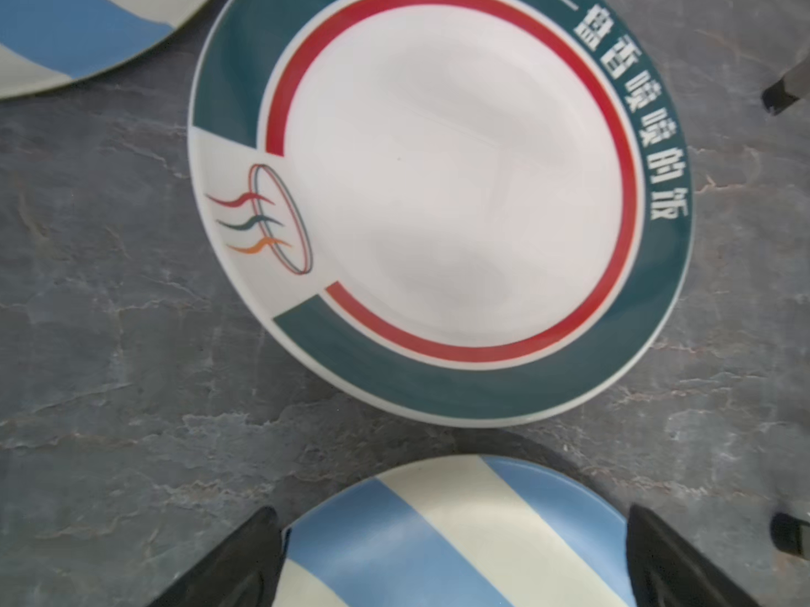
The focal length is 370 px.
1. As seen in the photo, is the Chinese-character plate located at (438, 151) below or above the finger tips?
In the photo, the Chinese-character plate located at (438, 151) is above the finger tips.
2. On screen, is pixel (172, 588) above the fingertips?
No.
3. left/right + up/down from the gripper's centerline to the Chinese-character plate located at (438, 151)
Move 0.5 cm left and 7.4 cm up to align with the Chinese-character plate located at (438, 151).
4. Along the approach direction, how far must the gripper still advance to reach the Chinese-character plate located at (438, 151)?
11.1 cm more.
